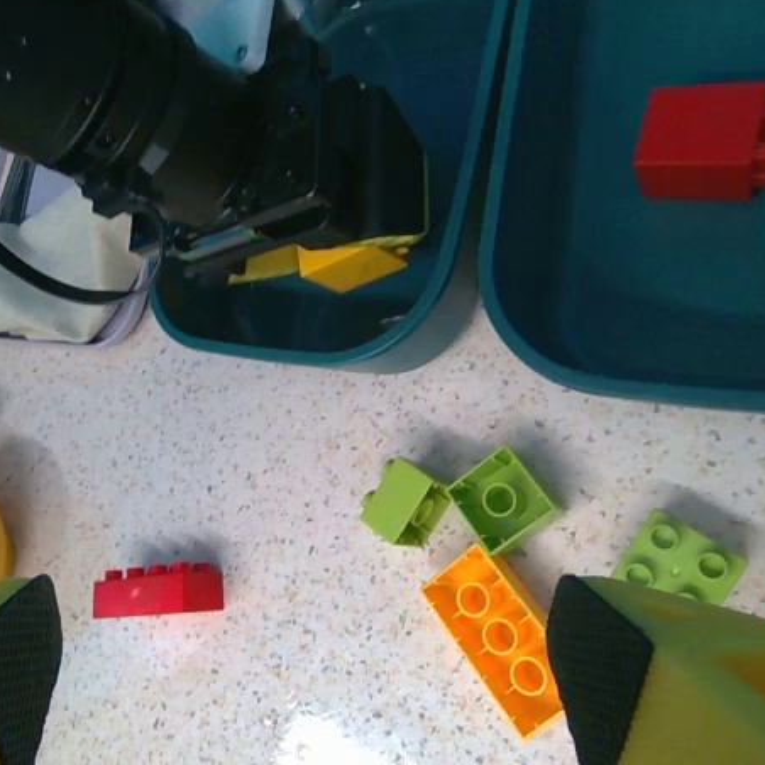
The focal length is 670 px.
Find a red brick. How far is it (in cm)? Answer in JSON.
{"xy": [706, 139], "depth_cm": 24.1}
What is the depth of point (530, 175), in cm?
27.5
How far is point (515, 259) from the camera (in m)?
0.260
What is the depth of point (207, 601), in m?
0.332
